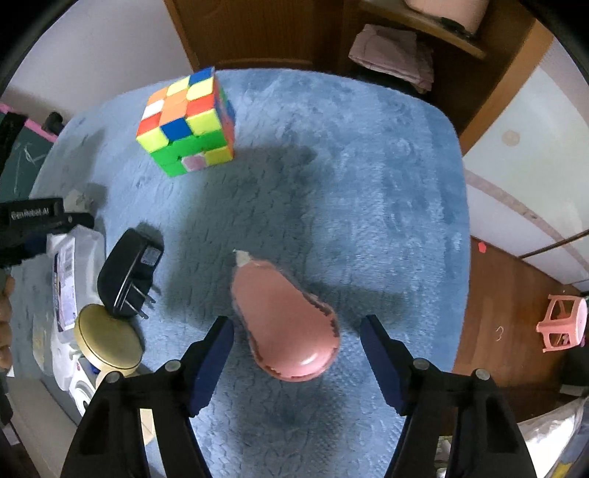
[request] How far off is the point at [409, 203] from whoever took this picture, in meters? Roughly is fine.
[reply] 0.13 meters
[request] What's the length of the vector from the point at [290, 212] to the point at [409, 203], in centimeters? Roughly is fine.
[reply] 8 centimeters
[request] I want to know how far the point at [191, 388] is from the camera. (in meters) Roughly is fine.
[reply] 0.06 meters
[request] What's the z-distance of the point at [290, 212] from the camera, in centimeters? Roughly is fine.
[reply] 14 centimeters
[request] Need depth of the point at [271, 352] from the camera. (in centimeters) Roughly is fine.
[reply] 11 centimeters
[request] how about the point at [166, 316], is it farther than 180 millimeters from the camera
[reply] no
